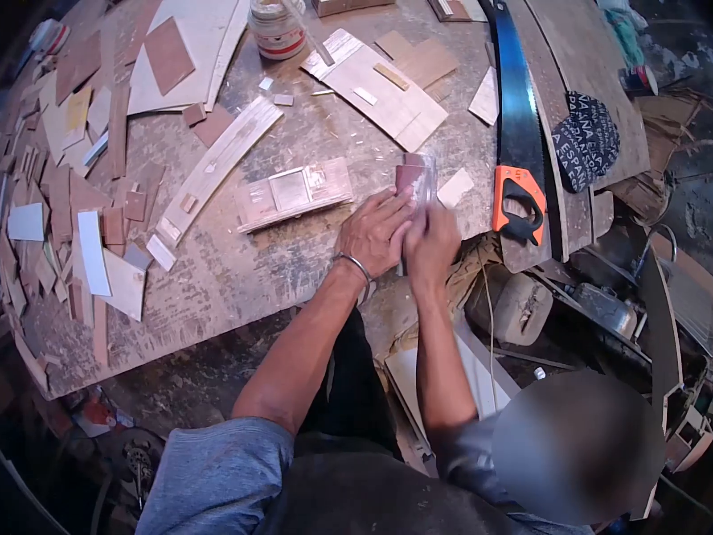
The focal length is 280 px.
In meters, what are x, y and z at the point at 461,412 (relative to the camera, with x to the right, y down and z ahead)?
(0.141, 0.196, 0.314)

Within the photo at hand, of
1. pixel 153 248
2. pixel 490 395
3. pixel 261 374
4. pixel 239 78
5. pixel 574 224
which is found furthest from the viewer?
pixel 490 395

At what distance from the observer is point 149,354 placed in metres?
0.421

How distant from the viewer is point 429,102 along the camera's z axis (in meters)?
0.375

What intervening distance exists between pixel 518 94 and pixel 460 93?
117 millimetres

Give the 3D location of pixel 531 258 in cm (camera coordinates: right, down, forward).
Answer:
(38.0, -2.2, 51.1)

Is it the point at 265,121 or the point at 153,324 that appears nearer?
the point at 265,121

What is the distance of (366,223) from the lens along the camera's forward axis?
0.381 m

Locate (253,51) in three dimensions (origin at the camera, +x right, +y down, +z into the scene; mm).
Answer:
(-175, -358, 325)

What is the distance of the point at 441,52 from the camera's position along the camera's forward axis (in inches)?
14.21

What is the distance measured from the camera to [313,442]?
397 mm

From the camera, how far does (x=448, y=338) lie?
0.356 metres

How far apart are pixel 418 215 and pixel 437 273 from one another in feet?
0.323

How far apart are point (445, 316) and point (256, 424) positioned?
0.282 metres

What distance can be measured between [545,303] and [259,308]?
1.093 metres

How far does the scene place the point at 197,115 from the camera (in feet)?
1.069

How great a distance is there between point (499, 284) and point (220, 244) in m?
1.025

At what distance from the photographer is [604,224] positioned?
502 mm

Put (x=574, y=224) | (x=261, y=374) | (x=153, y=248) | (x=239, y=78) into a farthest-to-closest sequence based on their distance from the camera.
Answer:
(x=574, y=224), (x=153, y=248), (x=239, y=78), (x=261, y=374)

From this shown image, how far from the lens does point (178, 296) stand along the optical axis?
408 millimetres

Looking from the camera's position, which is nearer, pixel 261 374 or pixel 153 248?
pixel 261 374

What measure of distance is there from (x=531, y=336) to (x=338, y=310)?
3.365 ft

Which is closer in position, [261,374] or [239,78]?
[261,374]
